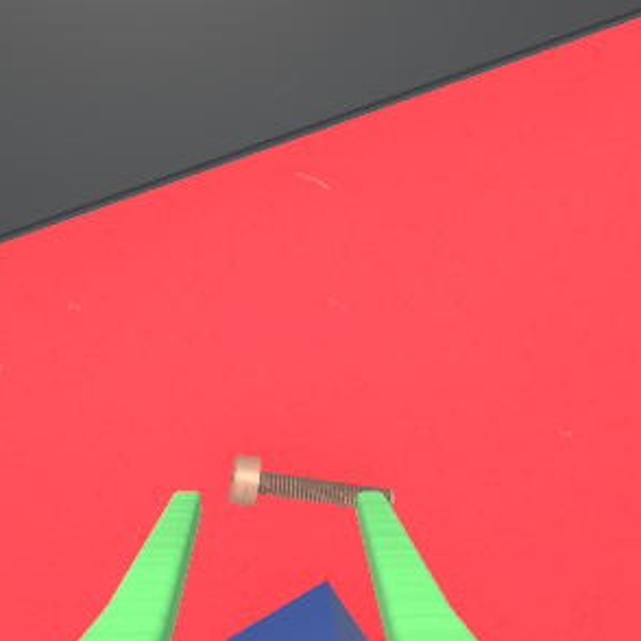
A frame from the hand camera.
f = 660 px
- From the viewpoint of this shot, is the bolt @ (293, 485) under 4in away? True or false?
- False
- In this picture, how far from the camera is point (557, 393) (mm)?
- About 169mm
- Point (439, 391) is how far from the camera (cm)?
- About 16.6cm
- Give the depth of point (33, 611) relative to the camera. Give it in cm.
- About 16.7cm
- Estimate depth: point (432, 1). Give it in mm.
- About 122mm
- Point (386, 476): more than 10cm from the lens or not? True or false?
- True
